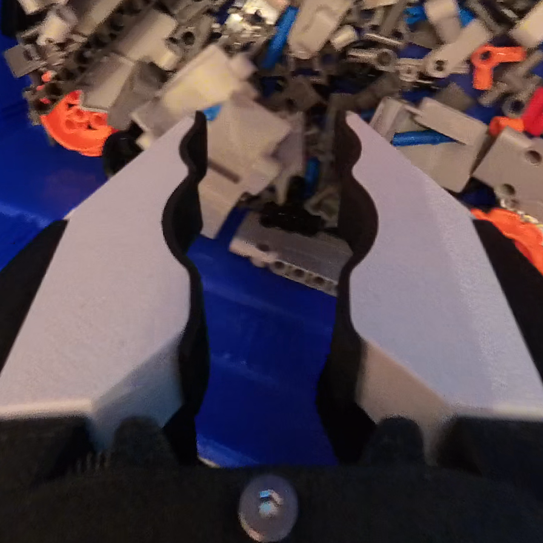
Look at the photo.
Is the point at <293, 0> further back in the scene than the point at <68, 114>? no
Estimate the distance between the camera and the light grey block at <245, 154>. 169 mm
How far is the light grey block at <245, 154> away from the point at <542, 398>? 125 mm
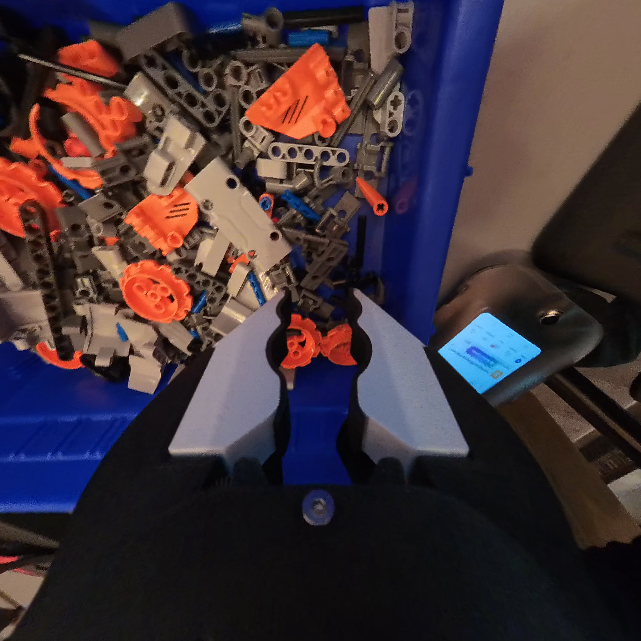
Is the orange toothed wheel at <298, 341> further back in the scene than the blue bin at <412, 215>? yes
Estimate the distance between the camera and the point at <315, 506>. 52 mm
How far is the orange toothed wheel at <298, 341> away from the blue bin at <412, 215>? 102 mm
